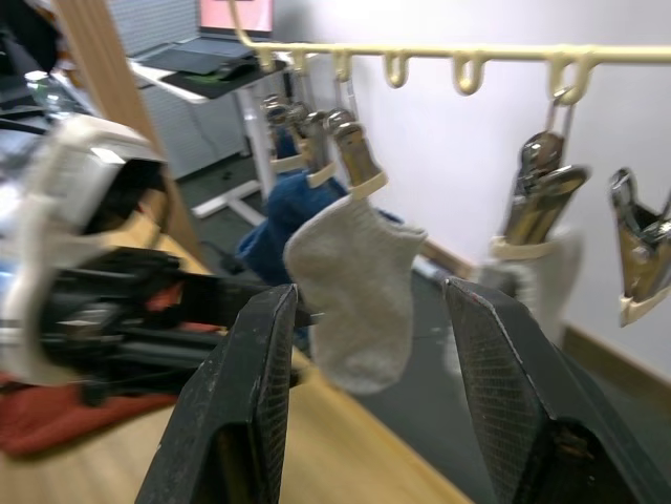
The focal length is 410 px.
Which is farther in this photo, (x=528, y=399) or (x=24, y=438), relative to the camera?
(x=24, y=438)

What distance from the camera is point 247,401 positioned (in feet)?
0.20

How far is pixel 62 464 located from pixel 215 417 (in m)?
0.36

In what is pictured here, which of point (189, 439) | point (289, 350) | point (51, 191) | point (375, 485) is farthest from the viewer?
point (375, 485)

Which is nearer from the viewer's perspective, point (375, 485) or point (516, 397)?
point (516, 397)

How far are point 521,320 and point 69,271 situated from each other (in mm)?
169

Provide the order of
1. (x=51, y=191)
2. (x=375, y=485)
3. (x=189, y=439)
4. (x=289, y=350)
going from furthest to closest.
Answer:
(x=375, y=485)
(x=51, y=191)
(x=289, y=350)
(x=189, y=439)

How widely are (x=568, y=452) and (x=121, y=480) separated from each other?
1.149 feet

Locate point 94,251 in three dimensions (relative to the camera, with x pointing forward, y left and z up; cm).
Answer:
(17.9, 10.7, 0.0)

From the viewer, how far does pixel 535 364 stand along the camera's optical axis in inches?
2.55

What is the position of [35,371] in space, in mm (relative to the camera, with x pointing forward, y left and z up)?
(155, 116, -46)

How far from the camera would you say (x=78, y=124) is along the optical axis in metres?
0.15

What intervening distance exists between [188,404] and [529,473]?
55 millimetres

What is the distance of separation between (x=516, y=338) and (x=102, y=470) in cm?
36.3

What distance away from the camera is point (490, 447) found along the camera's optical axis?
0.251ft

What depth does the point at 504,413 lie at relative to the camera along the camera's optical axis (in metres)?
0.07

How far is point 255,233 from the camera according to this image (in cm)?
27.9

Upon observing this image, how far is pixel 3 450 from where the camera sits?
13.07 inches

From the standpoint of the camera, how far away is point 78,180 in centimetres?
15.2

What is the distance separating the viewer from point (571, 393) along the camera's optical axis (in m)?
0.06

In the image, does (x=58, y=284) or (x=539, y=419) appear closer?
(x=539, y=419)

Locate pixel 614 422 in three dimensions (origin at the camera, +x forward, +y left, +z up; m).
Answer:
(0.059, -0.040, -0.025)

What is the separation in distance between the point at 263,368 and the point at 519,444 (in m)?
0.04
